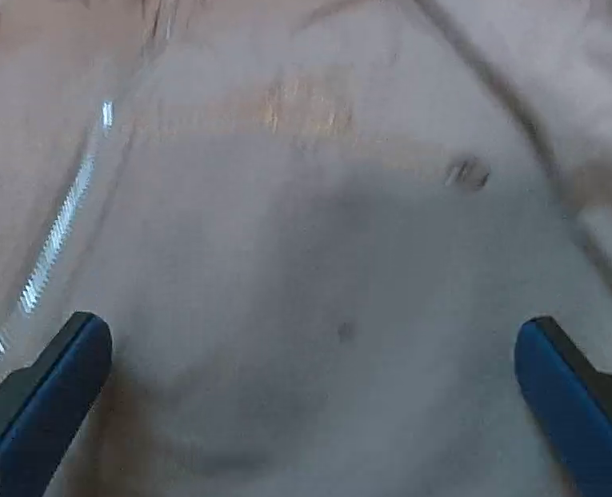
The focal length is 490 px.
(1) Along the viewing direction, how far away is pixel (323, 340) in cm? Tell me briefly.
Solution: Roughly 13.1 cm from the viewpoint.
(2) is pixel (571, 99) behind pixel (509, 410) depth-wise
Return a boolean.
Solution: True
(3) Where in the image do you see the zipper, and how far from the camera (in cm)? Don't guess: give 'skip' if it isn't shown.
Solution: (66, 208), 17.0 cm
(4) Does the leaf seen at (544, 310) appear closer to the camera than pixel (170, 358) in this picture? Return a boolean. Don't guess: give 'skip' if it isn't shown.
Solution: skip
